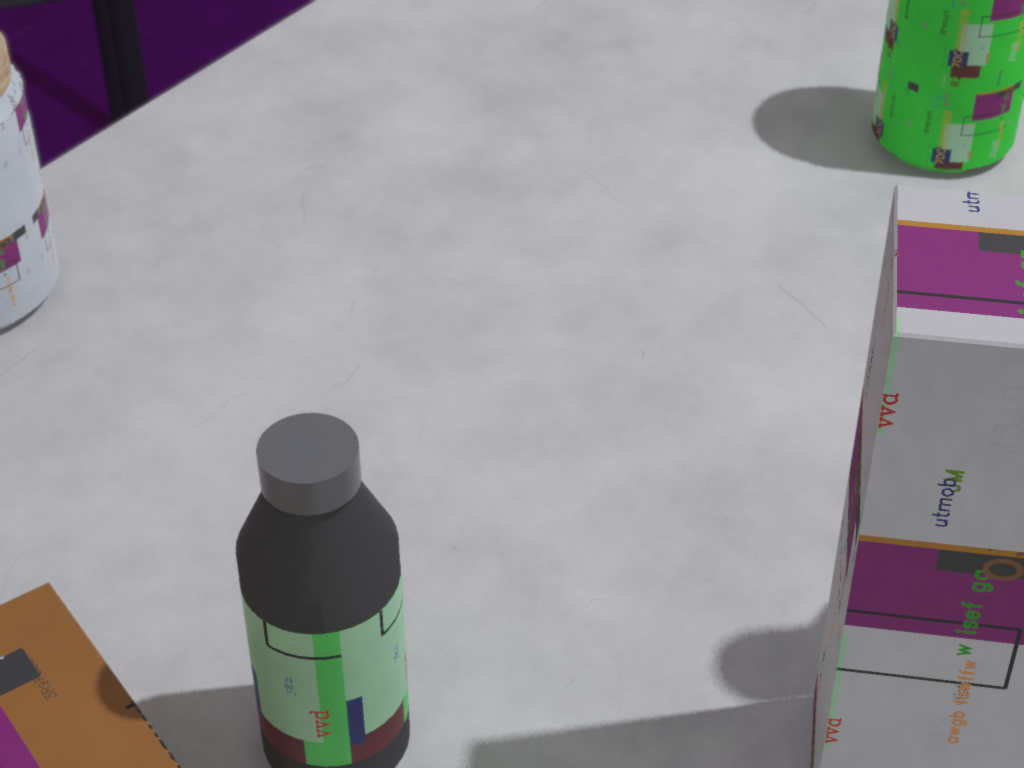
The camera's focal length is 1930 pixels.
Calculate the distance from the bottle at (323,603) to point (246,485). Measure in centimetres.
Around 17.7 cm

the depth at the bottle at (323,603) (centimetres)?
Around 57.1 cm

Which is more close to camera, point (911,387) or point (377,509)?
Point (911,387)

